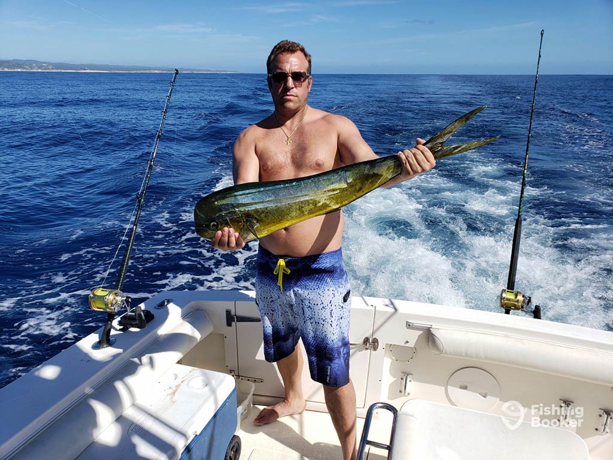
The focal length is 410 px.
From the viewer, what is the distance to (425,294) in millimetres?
5664

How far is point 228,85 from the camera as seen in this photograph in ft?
144

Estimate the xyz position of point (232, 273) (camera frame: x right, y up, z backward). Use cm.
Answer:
(-112, -66, -624)

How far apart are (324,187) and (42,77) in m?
83.4

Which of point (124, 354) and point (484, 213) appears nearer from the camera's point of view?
point (124, 354)

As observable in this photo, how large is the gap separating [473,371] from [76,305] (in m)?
4.94

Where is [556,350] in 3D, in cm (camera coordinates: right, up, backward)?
(130, -62, -214)

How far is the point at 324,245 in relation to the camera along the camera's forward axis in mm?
2137

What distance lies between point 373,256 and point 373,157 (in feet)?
15.6

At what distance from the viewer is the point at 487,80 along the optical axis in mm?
47531

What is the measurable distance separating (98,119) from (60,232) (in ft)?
46.1

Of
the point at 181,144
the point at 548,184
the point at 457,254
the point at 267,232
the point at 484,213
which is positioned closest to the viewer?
the point at 267,232

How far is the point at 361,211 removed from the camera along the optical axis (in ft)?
26.6

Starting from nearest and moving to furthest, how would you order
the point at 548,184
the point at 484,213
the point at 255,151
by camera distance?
the point at 255,151 → the point at 484,213 → the point at 548,184

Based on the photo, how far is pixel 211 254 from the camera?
266 inches

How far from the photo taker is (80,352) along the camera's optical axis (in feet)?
6.46

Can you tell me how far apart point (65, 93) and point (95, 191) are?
29602 mm

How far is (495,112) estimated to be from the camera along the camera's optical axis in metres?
18.8

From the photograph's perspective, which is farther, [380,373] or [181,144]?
[181,144]

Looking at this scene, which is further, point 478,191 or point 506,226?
point 478,191

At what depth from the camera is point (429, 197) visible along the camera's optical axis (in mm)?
8672

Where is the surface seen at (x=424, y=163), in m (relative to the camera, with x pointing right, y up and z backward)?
(0.49, 0.28, -1.70)

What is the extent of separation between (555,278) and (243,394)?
510 centimetres
